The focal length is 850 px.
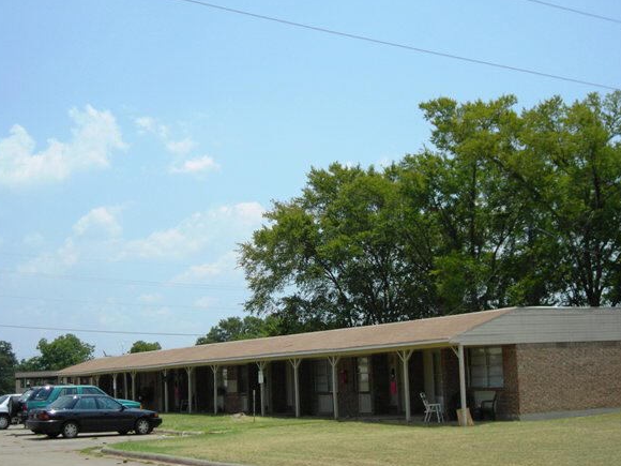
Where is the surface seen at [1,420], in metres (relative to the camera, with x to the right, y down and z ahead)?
(-12.74, 7.73, 35.06)

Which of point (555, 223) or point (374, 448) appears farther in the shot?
point (555, 223)

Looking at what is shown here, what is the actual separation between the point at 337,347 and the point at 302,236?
30.8m

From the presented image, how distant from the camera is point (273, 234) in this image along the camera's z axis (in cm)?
6019

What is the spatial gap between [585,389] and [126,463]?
49.9 feet

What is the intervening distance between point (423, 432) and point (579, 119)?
2755 centimetres

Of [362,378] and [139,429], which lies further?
[362,378]

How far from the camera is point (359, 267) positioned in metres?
58.4

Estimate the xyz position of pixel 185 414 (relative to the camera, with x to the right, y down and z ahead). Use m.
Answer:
(-5.94, 8.61, 40.46)

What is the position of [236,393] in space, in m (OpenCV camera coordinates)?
(-3.45, 7.44, 39.36)

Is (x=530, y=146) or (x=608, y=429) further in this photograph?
(x=530, y=146)

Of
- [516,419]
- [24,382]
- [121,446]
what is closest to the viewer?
[121,446]

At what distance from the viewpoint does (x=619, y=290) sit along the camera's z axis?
45622mm

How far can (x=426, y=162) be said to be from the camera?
5003 centimetres

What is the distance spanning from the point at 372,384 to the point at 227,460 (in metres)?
15.3

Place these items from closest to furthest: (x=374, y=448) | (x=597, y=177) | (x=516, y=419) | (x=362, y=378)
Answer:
(x=374, y=448) → (x=516, y=419) → (x=362, y=378) → (x=597, y=177)

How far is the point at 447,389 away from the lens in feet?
88.6

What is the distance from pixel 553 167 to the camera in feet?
151

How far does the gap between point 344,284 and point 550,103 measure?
2046cm

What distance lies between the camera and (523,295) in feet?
152

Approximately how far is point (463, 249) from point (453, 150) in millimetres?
5952

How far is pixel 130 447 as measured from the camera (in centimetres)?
2074

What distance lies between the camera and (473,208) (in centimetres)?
4901
